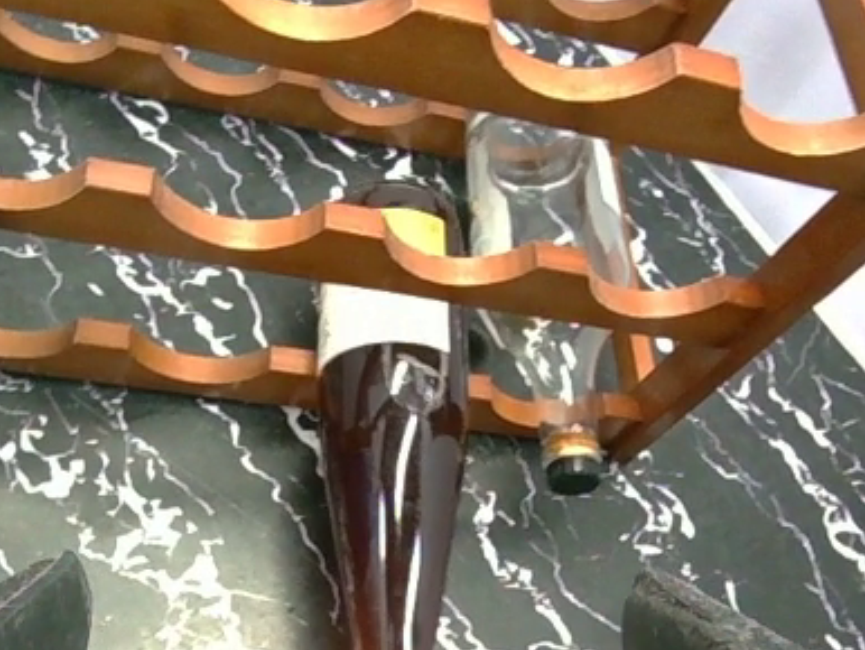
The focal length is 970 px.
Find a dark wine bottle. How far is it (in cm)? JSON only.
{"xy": [391, 341], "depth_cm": 45.7}
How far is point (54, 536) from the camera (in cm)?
46.1
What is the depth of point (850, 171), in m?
0.373
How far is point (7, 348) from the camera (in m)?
0.471
